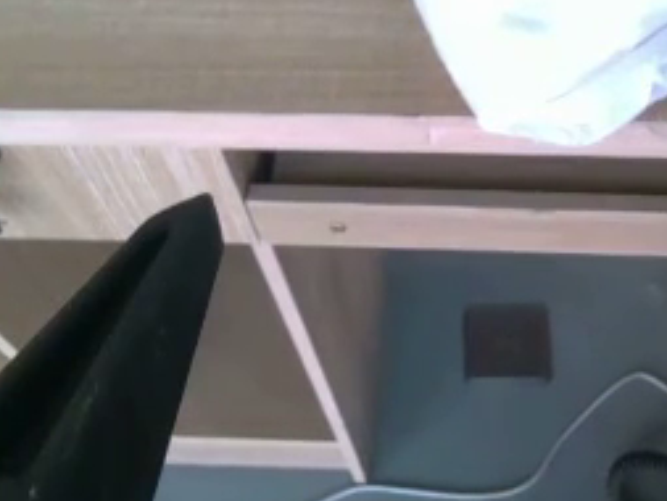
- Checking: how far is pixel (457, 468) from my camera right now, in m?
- Somewhere near 1.025 metres.
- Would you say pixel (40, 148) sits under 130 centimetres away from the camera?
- Yes.
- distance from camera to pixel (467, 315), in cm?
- Roughly 112.8 centimetres.
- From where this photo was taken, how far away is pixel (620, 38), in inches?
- Depth: 14.8 inches.
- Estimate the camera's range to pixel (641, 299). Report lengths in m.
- Somewhere near 1.101 metres.
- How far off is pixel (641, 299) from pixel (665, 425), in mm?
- That's roughly 176 millimetres.
